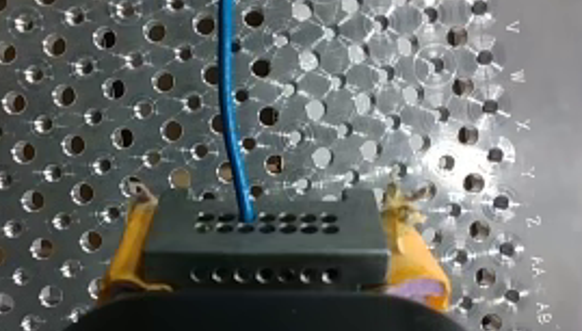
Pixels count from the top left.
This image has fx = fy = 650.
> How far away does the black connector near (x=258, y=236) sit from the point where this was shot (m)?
About 0.111 m from the camera.
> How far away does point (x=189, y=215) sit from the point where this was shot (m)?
About 0.116 m from the camera.
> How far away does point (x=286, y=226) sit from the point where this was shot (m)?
About 0.114 m from the camera.
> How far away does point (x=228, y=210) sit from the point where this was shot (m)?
About 0.118 m from the camera.
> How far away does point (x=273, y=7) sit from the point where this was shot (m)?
About 0.263 m from the camera.
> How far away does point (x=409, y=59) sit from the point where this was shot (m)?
About 0.269 m from the camera.
